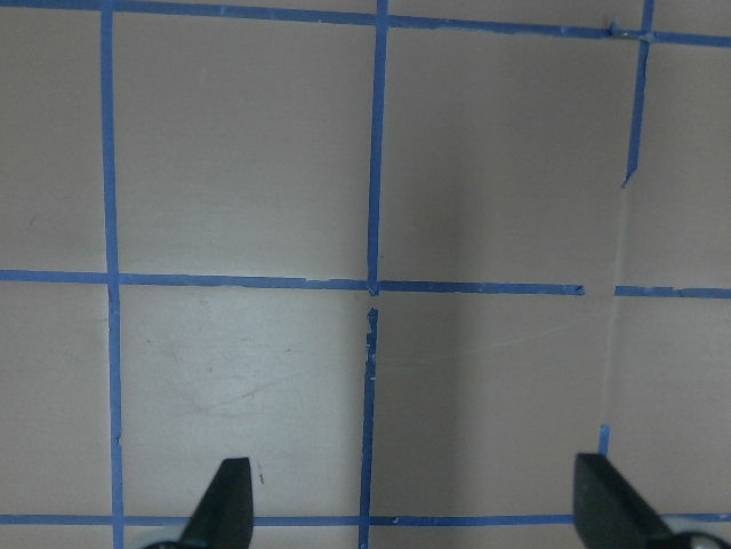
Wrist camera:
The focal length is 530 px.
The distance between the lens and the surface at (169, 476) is 51.4 centimeters.
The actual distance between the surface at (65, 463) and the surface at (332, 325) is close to 28.9 centimeters.
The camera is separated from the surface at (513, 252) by 50.5 centimeters.
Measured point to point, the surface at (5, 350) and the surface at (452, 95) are 47.5 centimeters apart.
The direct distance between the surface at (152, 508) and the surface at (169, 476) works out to 3.7 centimeters.
